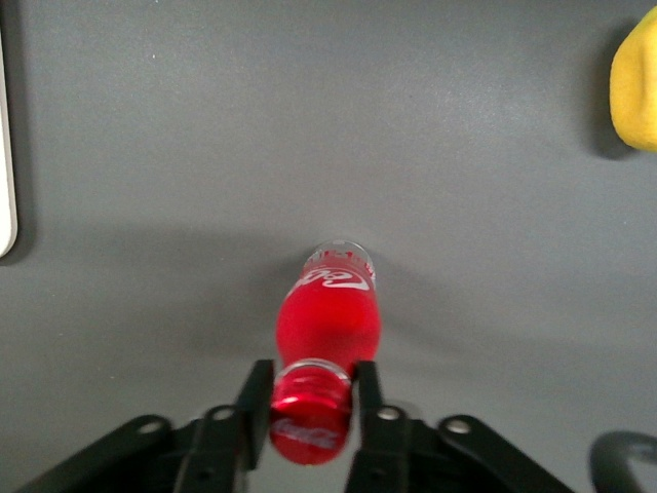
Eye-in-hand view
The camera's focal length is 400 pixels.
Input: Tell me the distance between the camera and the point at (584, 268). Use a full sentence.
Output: The picture puts the point at (584, 268) at a depth of 292 millimetres.
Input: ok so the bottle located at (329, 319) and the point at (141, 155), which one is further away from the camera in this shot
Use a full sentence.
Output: Of the bottle located at (329, 319) and the point at (141, 155), the camera is farther from the point at (141, 155).
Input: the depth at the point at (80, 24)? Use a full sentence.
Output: The range from the camera to the point at (80, 24) is 269 millimetres.
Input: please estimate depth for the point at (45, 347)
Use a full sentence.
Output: Looking through the camera, the point at (45, 347) is about 319 millimetres away.
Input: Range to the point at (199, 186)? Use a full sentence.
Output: Judging by eye, the point at (199, 186) is 289 millimetres from the camera.
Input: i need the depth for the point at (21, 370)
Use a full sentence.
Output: The point at (21, 370) sits 323 millimetres from the camera.
